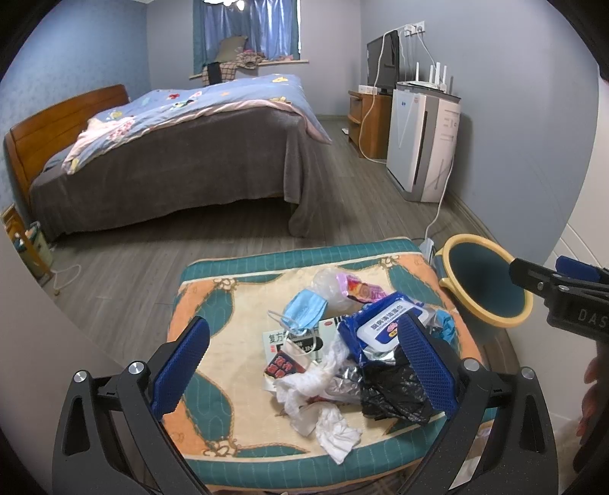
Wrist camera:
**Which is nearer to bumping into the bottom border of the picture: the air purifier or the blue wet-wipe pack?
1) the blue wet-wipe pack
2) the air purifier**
1

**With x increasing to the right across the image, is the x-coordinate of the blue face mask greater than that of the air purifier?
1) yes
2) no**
2

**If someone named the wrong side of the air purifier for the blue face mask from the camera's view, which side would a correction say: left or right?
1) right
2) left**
2

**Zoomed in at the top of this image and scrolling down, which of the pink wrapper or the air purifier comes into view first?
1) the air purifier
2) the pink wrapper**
1

